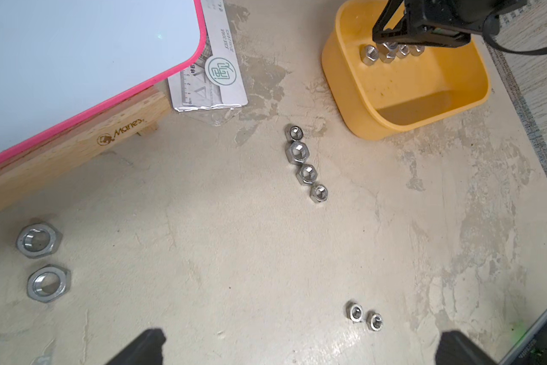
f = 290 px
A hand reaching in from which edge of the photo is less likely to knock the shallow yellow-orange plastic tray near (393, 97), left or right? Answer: Left
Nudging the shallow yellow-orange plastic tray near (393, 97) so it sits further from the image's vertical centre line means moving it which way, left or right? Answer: Right
